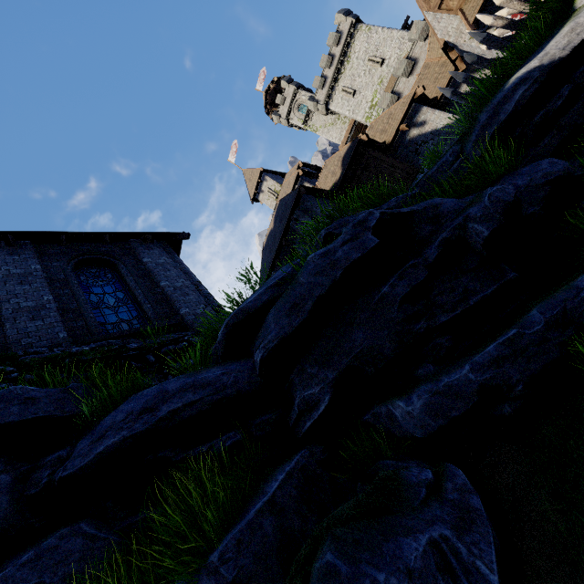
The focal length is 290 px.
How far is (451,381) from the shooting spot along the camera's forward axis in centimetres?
341

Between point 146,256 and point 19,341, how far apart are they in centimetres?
494

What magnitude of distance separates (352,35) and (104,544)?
51.6 meters

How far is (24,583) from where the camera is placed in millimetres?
3203

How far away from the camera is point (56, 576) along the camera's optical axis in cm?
330

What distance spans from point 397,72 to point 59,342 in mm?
36463

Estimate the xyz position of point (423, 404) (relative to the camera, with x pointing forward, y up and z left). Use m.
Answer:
(3.45, -1.33, -1.56)

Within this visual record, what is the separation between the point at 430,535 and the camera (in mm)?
2148

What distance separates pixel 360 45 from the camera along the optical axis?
1486 inches

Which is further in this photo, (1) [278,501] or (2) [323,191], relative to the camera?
(2) [323,191]

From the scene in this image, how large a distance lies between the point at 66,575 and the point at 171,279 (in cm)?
785

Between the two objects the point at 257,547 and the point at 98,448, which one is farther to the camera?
the point at 98,448

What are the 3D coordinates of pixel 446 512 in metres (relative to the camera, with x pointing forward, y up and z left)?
(2.42, -1.82, -1.28)

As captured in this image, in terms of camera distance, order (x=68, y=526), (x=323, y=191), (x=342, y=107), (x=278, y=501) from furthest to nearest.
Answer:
(x=342, y=107) > (x=323, y=191) > (x=68, y=526) > (x=278, y=501)

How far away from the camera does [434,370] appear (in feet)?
12.3

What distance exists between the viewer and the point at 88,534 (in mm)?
3643

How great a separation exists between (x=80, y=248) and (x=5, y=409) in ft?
24.9

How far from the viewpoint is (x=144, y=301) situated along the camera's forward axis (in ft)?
29.7

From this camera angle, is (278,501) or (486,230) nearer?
(278,501)

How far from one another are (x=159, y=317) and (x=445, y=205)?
7.86m

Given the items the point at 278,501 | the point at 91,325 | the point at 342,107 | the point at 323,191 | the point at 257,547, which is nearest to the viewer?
the point at 257,547

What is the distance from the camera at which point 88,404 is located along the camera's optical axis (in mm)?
4609

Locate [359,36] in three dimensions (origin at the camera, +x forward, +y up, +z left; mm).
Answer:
(37750, 32972, -8671)
